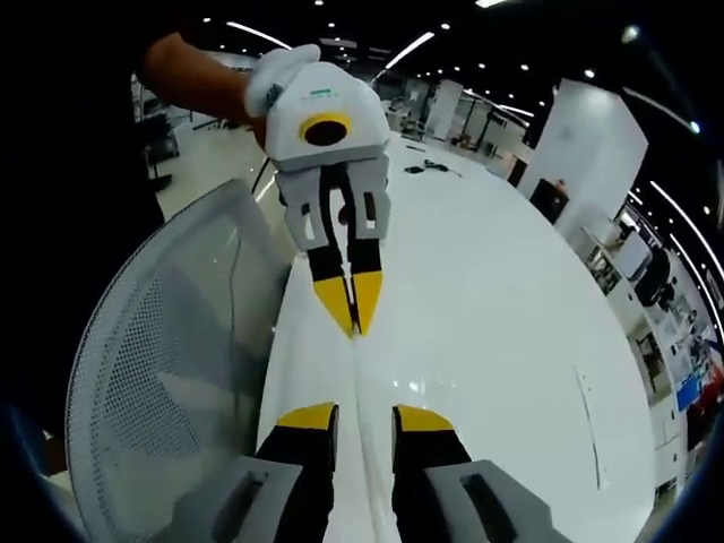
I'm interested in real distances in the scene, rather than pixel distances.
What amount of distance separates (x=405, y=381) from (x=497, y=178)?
1624 mm

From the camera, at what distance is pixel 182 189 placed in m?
1.867

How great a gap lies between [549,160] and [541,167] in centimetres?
16.6

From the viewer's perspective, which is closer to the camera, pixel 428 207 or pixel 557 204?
pixel 428 207

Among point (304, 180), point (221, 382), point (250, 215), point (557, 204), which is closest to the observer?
point (304, 180)

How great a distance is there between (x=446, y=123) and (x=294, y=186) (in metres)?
6.418

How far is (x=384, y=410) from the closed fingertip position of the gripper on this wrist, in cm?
14.6

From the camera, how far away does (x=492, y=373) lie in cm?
30.8

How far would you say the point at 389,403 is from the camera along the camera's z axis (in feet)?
0.840

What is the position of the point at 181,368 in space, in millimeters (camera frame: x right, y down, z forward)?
(-171, 72, 167)

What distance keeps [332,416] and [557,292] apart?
0.712 m

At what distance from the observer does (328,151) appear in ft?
0.421

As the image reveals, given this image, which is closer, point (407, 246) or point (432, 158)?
point (407, 246)

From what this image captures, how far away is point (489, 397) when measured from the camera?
28.0cm

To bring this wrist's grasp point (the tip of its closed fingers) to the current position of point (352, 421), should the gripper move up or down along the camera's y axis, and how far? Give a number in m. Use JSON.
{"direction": "down", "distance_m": 0.086}

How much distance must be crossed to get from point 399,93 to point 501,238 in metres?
6.451

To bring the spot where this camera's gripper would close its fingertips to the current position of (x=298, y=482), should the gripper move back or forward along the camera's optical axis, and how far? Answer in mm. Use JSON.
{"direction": "back", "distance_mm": 81}

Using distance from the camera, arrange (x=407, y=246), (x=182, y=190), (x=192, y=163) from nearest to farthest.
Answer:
(x=407, y=246) < (x=182, y=190) < (x=192, y=163)

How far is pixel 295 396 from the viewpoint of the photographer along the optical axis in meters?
0.240

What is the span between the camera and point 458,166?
117.4 centimetres

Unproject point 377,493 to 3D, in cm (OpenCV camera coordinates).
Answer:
(1.4, 20.9, 18.1)

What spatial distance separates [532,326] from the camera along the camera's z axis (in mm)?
399

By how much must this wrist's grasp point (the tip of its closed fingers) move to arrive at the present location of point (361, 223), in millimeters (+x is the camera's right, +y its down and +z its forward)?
(-13, -103, 34)

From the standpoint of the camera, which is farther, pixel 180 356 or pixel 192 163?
pixel 192 163

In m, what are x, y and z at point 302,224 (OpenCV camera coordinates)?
(-0.043, -0.047, 0.160)

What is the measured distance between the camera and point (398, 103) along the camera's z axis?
187.33 inches

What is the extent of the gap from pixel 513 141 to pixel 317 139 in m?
6.364
